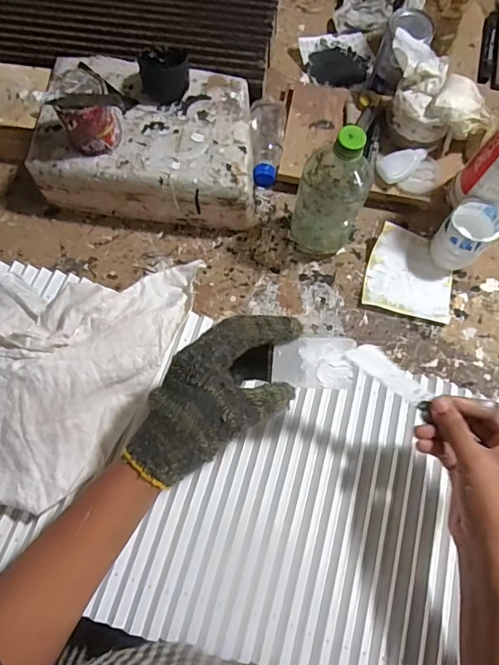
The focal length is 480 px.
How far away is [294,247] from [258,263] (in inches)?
2.18

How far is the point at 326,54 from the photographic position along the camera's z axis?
74.5 cm

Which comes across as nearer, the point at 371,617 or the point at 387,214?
the point at 371,617

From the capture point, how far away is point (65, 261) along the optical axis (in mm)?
635

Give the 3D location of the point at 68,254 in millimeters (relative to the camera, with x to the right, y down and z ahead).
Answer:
(-238, -103, 637)

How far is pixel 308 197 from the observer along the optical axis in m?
0.56

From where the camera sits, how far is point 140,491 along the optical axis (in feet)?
1.15

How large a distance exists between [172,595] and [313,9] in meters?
0.83

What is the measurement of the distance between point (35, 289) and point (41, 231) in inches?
6.68

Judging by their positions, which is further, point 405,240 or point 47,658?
point 405,240

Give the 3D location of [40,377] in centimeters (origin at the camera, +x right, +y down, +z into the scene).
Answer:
(-18.1, 3.9, 41.8)

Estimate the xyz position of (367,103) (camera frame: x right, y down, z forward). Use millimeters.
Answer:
(166, -324, 682)

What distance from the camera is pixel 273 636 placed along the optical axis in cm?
40.6

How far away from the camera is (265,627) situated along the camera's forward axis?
0.41 m

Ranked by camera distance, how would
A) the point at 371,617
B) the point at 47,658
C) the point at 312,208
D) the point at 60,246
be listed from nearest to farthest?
the point at 47,658, the point at 371,617, the point at 312,208, the point at 60,246

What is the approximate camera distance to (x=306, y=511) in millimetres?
448

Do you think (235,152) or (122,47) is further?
(122,47)

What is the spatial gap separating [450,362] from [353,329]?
0.13m

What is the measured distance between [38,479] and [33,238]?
1.148 feet

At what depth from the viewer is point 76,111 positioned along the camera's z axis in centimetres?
51.3

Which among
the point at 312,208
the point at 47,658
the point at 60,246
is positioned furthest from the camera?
the point at 60,246

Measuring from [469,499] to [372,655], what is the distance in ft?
0.55

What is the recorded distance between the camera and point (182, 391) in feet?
1.17
